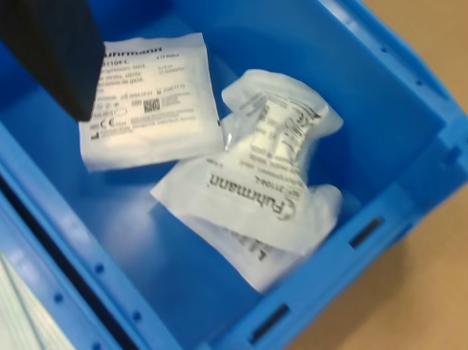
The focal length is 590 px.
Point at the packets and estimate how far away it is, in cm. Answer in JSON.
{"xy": [254, 168], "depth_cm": 29.7}
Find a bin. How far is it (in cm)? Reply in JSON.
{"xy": [427, 112], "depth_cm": 24.0}
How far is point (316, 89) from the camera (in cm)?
30.2
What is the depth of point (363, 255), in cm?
26.6
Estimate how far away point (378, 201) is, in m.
0.274
